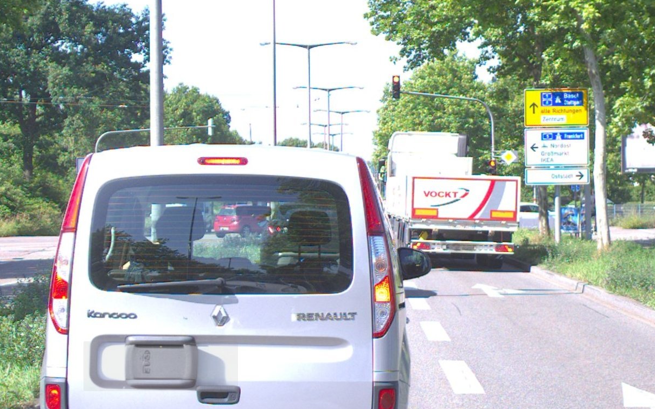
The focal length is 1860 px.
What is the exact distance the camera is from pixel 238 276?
26.2 feet

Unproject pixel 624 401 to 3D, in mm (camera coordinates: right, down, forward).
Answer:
(2324, 1534, 14493)

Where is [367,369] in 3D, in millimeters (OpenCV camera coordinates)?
(173, 712, 8067)

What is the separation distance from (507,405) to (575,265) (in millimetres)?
24843

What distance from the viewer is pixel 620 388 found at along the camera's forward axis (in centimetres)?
1542

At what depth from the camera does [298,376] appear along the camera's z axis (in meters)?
8.32

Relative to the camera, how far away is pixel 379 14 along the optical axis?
2327 inches

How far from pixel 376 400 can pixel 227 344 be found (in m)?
0.69

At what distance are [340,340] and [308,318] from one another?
0.55ft

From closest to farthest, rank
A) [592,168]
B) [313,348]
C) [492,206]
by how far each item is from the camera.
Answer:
1. [313,348]
2. [492,206]
3. [592,168]

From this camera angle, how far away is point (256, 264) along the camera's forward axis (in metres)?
8.15

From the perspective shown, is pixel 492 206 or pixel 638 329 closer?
pixel 638 329

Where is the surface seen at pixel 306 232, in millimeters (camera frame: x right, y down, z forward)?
(-112, 144, 9760)

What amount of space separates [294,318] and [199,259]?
83.3 inches

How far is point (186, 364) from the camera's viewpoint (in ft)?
26.8

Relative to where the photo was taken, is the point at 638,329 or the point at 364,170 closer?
the point at 364,170

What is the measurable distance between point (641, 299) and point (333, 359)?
2017cm

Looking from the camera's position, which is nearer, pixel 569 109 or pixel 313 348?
pixel 313 348

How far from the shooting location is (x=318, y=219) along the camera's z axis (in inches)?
386

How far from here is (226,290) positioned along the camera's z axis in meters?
8.05

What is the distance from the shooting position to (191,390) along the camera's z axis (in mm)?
8034

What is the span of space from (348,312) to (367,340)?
147 millimetres

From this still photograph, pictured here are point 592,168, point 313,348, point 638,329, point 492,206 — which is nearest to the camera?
point 313,348
